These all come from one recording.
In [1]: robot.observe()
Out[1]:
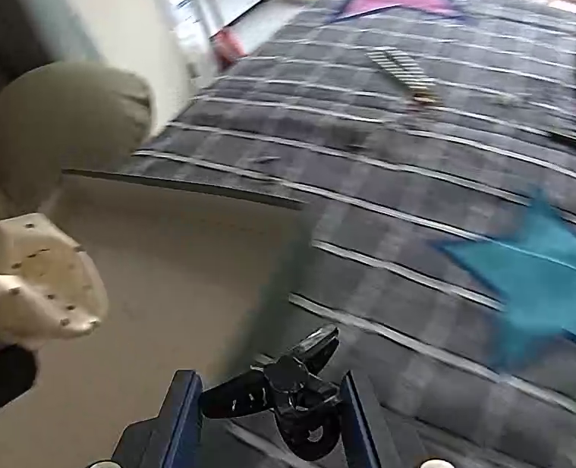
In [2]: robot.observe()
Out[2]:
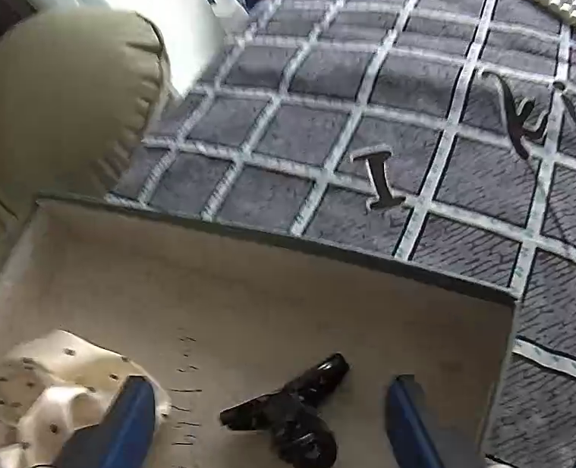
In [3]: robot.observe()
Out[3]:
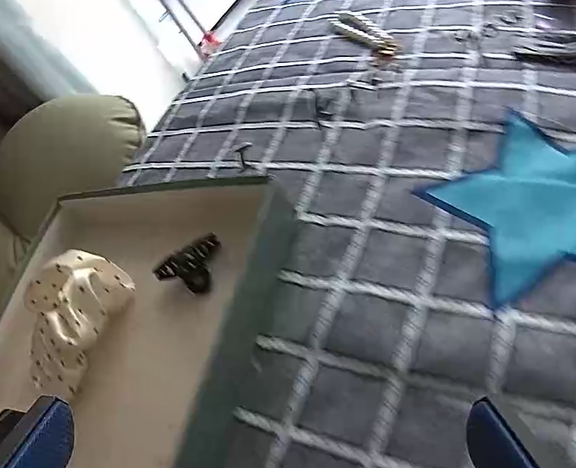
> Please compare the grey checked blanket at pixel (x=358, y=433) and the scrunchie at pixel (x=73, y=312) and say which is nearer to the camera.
Looks like the grey checked blanket.
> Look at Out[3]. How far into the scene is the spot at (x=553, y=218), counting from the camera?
Its depth is about 209 mm.
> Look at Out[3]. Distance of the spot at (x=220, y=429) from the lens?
It's 205 mm away.
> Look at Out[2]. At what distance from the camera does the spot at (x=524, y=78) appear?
Looks like 181 mm.
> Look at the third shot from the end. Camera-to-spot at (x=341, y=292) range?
The spot at (x=341, y=292) sits about 255 mm away.
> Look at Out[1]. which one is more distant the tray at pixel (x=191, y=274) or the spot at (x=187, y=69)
That's the spot at (x=187, y=69).
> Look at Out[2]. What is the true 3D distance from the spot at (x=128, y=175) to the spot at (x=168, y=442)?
Around 141 mm, point to point.
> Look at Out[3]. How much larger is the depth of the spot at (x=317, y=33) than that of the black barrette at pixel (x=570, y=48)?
I'd say 134 mm.
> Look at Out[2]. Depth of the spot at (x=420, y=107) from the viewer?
Its depth is about 192 mm.
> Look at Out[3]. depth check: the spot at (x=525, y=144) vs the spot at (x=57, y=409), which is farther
The spot at (x=525, y=144).
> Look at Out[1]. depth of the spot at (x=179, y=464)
The spot at (x=179, y=464) sits about 85 mm away.
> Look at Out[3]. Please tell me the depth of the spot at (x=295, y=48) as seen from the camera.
Close to 394 mm.
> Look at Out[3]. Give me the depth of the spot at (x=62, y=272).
260 mm, roughly.
